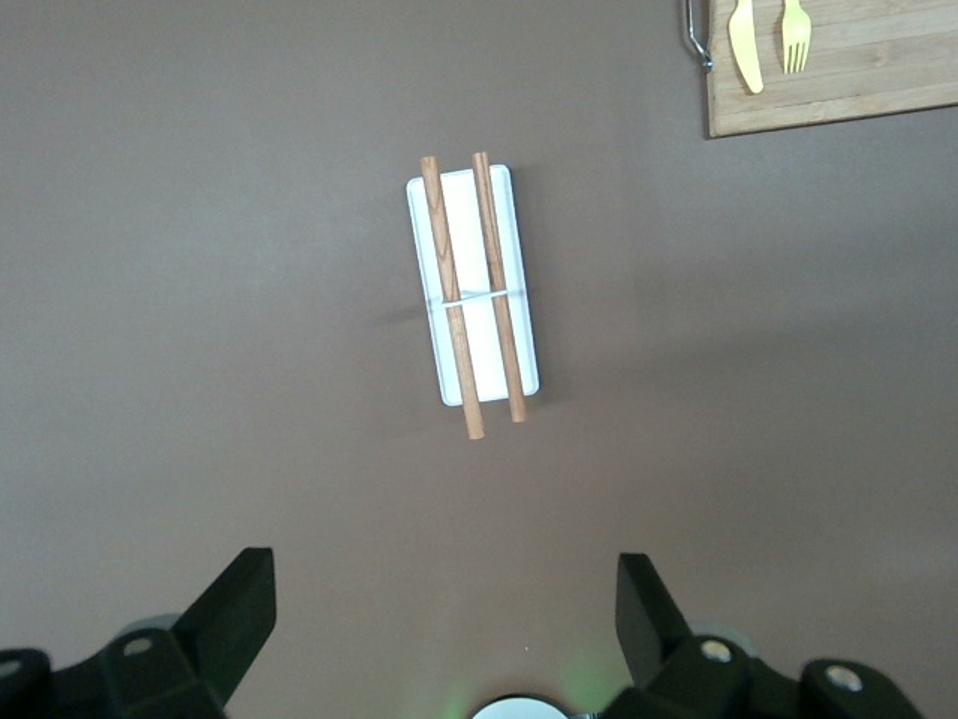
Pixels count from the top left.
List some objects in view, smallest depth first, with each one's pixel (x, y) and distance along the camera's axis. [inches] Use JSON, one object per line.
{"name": "brown wooden stick", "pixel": [481, 164], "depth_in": 19.2}
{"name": "yellow fork", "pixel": [795, 23], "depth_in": 21.3}
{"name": "yellow knife", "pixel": [741, 23], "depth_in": 21.4}
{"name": "wooden tray", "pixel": [867, 57], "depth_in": 21.7}
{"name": "white rectangular tray", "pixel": [458, 187], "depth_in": 22.9}

